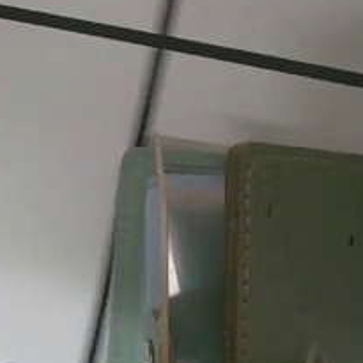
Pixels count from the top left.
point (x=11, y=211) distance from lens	19.3 cm
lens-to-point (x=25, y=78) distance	19.6 cm
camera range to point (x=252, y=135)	19.2 cm
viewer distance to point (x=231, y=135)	19.3 cm
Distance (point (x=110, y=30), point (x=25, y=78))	2.7 cm
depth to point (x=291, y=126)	19.2 cm
